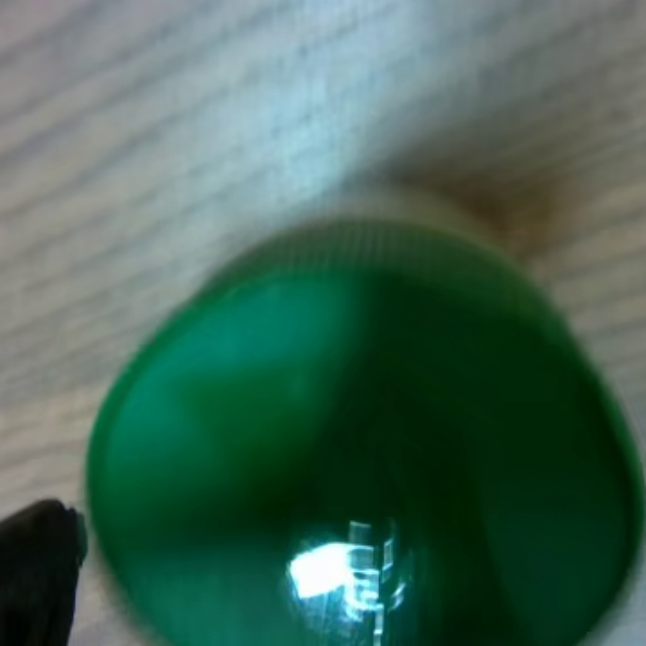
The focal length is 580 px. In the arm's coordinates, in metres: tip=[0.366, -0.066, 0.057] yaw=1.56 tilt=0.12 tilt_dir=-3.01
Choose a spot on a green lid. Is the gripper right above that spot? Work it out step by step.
Green lid: at (363, 472)
Going straight down, the gripper lands at: (385, 380)
Gap right in the image ≈ -0.001 m
Gap up in the image ≈ 0.026 m (measured parallel to the ground, though from here the point appears below the landing spot)
Image right, in the arm's axes = (cos(yaw), sin(yaw)) = (cos(1.56), sin(1.56)) = (0.011, 1.000)
Image up, in the arm's axes = (-sin(yaw), cos(yaw)) = (-1.000, 0.011)
Move = gap right * image right + gap up * image up = -0.001 * (0.011, 1.000) + 0.026 * (-1.000, 0.011) = (-0.026, -0.001) m
Goal = tip + move = (0.366, -0.066) + (-0.026, -0.001) = (0.340, -0.067) m
Length of the move = sqrt((-0.026)^2 + (-0.001)^2) = 0.026 m
Lined up (within 0.02 m)? 0.026 >= 0.02, so no
